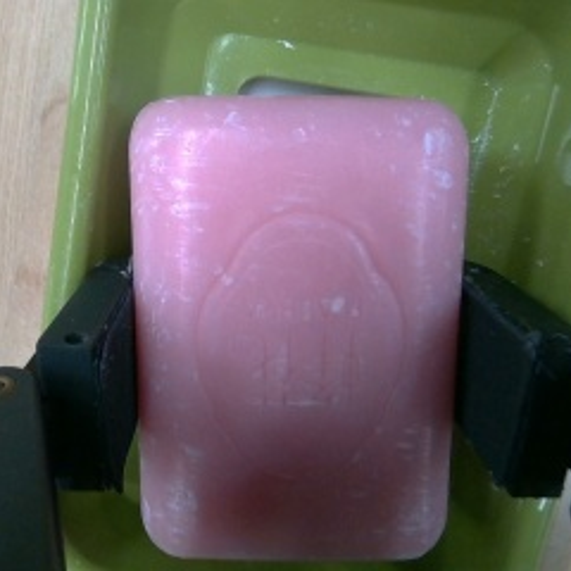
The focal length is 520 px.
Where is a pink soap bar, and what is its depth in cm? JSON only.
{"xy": [300, 191], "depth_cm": 7.2}
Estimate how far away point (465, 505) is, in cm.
8.9
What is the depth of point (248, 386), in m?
0.077
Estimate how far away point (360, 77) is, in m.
0.114
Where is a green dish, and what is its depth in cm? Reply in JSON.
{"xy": [555, 72], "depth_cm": 9.7}
